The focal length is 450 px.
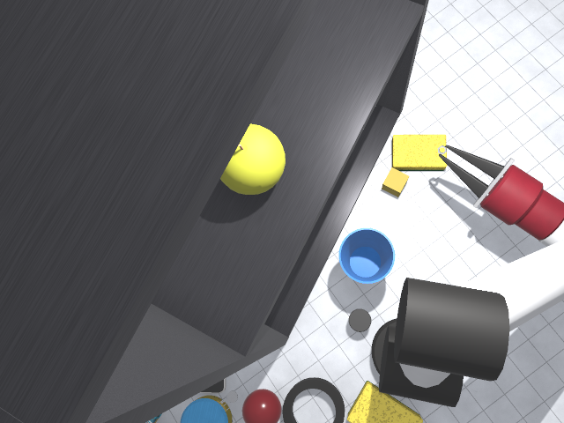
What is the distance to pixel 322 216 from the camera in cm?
83.1

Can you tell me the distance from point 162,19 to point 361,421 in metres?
0.696

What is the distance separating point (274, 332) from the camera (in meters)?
0.768

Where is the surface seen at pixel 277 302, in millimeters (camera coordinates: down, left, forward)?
(165, 8, 812)

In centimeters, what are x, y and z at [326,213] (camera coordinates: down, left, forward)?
(0.4, -8.4, 83.1)

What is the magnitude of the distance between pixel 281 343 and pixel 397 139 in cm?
42.2

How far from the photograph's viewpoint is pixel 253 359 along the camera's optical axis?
21.50 inches

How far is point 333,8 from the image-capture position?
22.08 inches

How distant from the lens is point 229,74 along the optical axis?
0.206 m

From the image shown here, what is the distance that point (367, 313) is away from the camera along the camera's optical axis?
765 millimetres

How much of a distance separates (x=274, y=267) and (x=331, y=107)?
0.202 metres

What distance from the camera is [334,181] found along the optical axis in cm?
51.5

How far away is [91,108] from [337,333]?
2.200 ft

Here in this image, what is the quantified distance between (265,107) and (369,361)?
48.7 centimetres

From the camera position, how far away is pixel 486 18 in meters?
0.877

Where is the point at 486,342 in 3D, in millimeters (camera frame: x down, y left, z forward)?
(123, -192, 409)

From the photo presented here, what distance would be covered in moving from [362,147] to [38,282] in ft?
2.337

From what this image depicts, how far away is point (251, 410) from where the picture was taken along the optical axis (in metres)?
0.735
